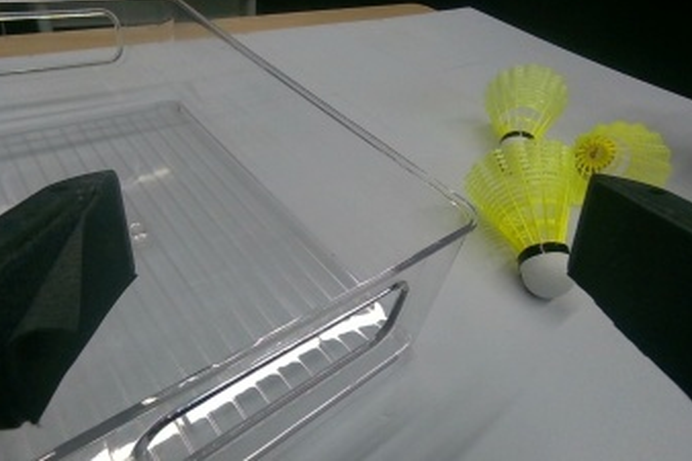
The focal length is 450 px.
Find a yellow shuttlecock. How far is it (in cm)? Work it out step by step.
Position in the image: (521, 179)
Edge pixels: (520, 142), (520, 267)
Size in the image = 267 - 142 = 125 px
Real size ~ 7.1 cm
Distance = focal length * real size / size in the image = 450 * 7.1 / 125 = 25.6 cm
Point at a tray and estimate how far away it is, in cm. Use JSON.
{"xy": [297, 232], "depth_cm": 24.8}
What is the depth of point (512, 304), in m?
0.231
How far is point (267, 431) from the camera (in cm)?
16.2
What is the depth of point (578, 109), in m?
0.454
